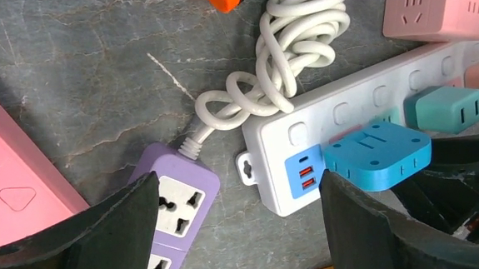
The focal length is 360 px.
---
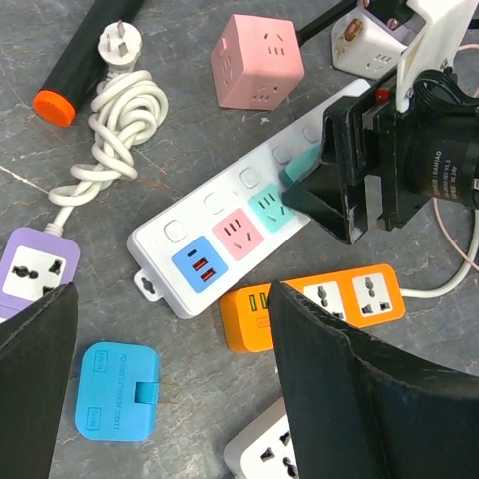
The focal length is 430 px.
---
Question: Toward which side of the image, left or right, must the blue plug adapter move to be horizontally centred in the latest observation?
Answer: right

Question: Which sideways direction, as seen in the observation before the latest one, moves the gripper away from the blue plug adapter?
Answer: left

